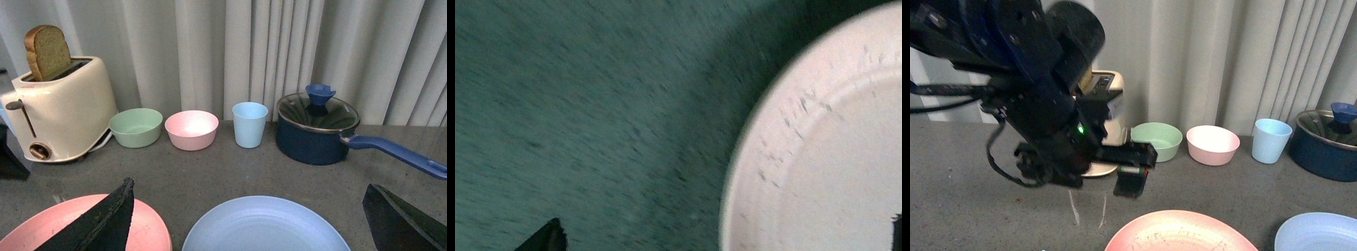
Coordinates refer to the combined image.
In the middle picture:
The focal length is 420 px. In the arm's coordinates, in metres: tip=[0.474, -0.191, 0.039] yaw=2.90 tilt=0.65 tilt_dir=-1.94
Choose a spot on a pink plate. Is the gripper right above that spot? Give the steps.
Pink plate: at (878, 197)
Going straight down, the gripper lands at: (676, 207)
Gap right in the picture: about 0.113 m
Gap up in the picture: about 0.007 m
Picture right, in the arm's axes = (cos(yaw), sin(yaw)) = (cos(2.90), sin(2.90)) = (-0.971, 0.239)
Picture up, in the arm's axes = (-sin(yaw), cos(yaw)) = (-0.239, -0.971)
Move = gap right * picture right + gap up * picture up = 0.113 * (-0.971, 0.239) + 0.007 * (-0.239, -0.971) = (-0.111, 0.020) m
Goal = tip + move = (0.474, -0.191) + (-0.111, 0.020) = (0.363, -0.171) m
Length of the move = sqrt((-0.111)^2 + 0.020^2) = 0.113 m
Lined up (within 0.02 m)? 0.113 >= 0.02, so no
